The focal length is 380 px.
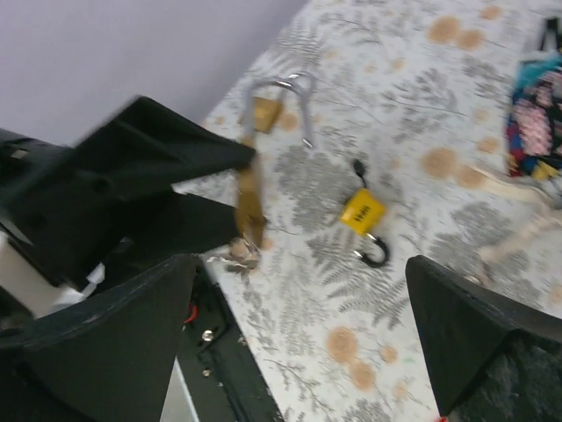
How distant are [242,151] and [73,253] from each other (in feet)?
0.36

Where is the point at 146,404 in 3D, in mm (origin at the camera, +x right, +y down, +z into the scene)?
(-38, 54, 107)

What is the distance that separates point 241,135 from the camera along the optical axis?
63.3 cm

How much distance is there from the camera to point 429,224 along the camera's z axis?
0.41 meters

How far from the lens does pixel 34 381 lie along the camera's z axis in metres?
0.06

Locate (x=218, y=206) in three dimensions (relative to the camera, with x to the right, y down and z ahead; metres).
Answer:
(-0.044, -0.003, 0.273)

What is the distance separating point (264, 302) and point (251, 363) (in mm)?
79

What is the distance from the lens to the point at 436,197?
16.44 inches

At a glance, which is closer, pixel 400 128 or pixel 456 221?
pixel 456 221

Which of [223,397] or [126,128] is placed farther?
[223,397]

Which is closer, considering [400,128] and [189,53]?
[400,128]

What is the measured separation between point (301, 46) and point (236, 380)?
0.51 m

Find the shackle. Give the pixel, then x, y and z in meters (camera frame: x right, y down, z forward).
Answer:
(284, 83), at (0.007, -0.198, 0.596)

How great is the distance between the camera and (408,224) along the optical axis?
16.84 inches

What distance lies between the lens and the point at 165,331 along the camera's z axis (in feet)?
0.40

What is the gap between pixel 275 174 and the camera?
0.57 metres

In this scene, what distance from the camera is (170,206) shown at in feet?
0.92

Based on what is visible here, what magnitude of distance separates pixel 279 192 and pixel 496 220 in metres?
0.29
